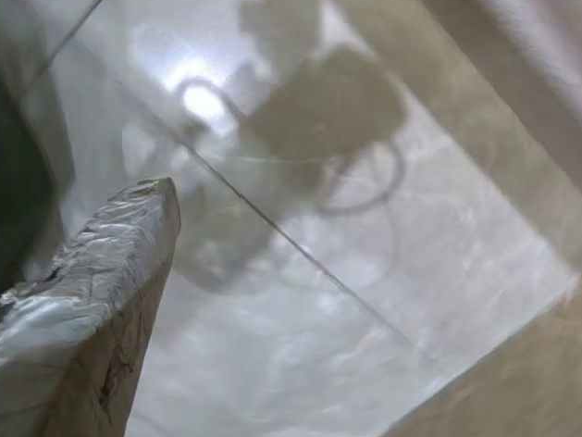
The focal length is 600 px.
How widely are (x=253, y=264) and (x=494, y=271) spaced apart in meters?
0.263

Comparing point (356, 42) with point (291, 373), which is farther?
point (291, 373)

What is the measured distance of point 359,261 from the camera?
0.637 m

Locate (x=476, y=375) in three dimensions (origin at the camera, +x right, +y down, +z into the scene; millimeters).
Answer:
(218, 185, 675)

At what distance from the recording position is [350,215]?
2.032 feet

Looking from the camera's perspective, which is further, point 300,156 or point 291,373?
point 291,373

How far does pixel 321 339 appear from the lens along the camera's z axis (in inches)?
27.01

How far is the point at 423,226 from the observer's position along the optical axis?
2.022ft

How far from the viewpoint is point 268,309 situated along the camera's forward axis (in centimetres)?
67.8

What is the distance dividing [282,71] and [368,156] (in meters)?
0.117

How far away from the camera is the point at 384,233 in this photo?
623mm

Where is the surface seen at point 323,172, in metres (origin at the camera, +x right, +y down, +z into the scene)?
(0.034, -0.046, 0.605)

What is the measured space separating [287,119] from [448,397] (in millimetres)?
379

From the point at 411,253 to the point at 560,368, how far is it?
0.653 feet

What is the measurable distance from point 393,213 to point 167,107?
24.7 cm

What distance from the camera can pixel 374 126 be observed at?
58.3 cm

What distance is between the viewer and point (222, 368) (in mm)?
715

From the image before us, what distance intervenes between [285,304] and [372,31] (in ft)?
1.004

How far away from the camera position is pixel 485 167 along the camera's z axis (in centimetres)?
58.8

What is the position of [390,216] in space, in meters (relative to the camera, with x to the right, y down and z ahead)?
(0.104, -0.002, 0.615)
